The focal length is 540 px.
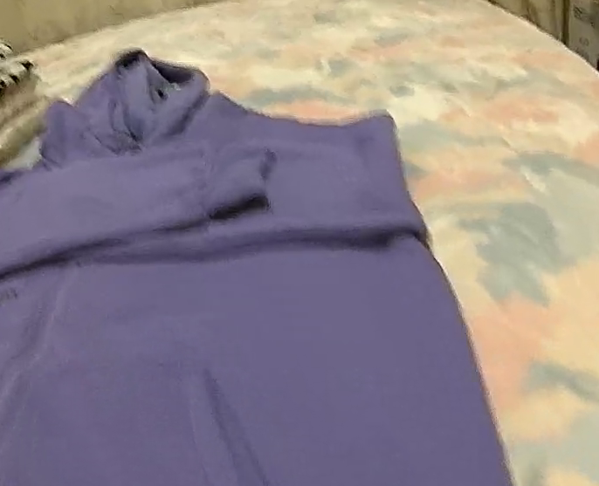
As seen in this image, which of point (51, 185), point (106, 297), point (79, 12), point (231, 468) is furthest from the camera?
point (79, 12)

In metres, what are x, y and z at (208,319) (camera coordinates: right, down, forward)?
(-0.060, 0.050, 0.351)

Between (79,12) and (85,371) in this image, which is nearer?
(85,371)

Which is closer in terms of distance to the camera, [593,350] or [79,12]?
[593,350]

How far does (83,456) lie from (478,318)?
0.27 m

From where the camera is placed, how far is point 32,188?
0.53 m

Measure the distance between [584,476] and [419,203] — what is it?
274mm

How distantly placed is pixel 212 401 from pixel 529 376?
0.20 metres

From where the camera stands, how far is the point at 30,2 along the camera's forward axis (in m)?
1.42

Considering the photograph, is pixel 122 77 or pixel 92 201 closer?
pixel 92 201

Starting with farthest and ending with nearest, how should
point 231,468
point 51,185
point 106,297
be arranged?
point 51,185, point 106,297, point 231,468

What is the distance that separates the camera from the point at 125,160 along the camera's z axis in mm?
544

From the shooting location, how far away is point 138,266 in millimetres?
404

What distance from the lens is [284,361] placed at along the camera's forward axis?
32.1cm

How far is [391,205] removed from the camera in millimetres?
442

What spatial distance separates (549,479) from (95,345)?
0.968 ft

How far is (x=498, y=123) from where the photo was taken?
594 millimetres

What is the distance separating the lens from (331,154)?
1.685 feet

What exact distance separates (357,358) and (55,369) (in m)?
0.20

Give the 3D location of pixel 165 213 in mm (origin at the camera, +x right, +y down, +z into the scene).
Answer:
(-113, -28, 455)

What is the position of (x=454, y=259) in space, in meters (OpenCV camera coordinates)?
(0.119, 0.009, 0.405)

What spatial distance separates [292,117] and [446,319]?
0.36 metres

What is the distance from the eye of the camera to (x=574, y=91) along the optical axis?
66.2 cm
